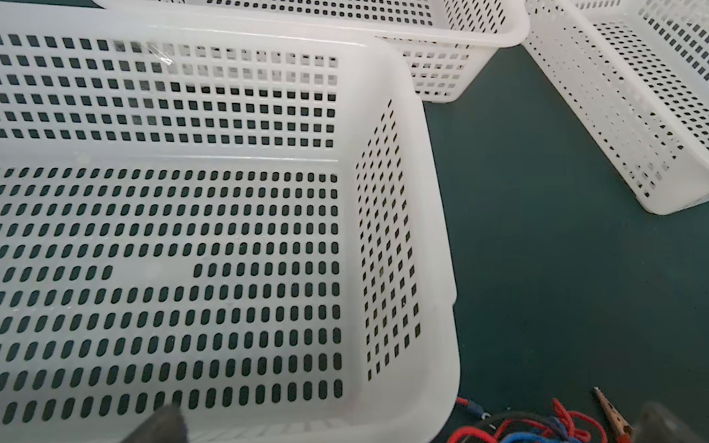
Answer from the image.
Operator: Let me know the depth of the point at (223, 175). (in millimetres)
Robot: 379
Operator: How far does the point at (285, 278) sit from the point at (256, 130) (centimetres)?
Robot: 11.6
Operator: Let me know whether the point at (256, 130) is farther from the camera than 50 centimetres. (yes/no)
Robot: No.
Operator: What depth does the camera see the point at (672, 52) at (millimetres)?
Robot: 514
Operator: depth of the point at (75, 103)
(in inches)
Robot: 13.8
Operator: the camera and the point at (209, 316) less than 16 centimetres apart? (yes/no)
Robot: No.
